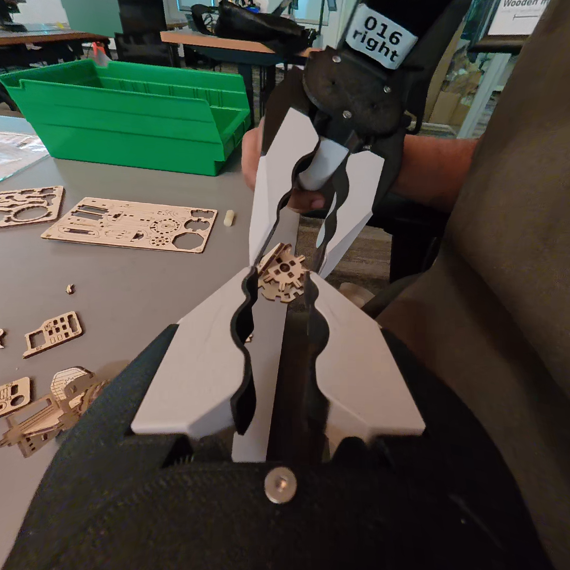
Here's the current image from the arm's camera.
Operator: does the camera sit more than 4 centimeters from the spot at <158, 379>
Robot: Yes
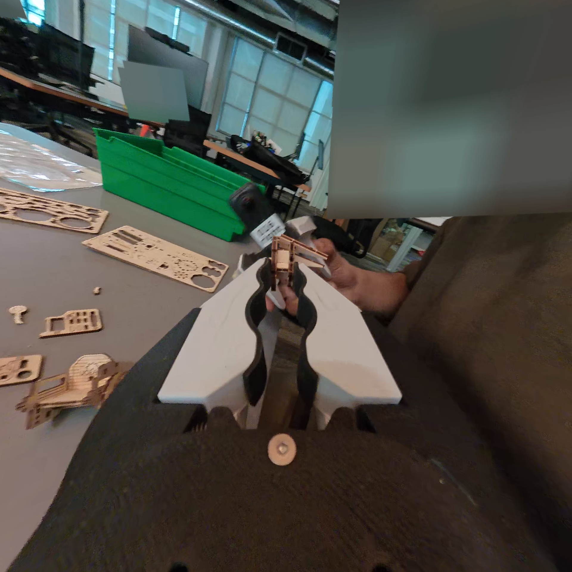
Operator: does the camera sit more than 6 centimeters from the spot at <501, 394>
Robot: Yes
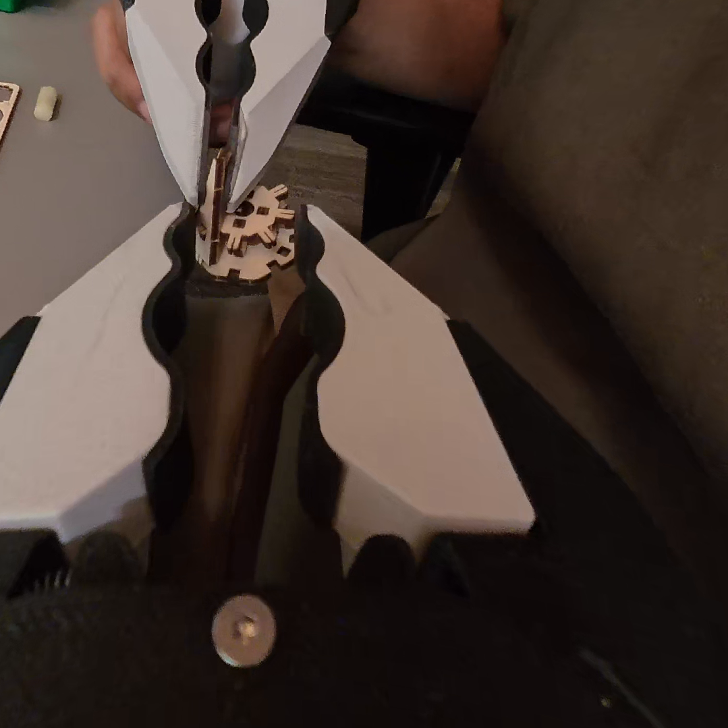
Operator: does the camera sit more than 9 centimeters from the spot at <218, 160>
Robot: Yes
